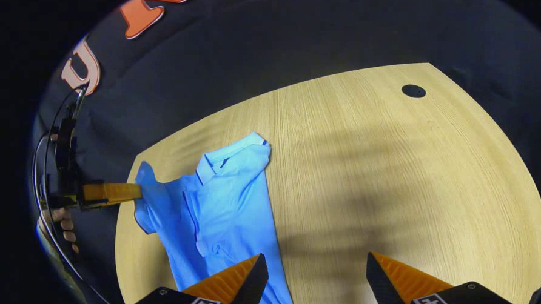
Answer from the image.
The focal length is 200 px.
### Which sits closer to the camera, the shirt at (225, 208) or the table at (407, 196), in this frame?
The table.

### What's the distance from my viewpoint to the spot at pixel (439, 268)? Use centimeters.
12.3 centimeters.

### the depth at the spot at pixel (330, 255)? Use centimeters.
20.5 centimeters.

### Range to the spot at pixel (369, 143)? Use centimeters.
28.9 centimeters.

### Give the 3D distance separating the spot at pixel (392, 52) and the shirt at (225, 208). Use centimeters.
56.3 centimeters.

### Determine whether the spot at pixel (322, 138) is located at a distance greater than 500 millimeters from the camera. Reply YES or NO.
NO.

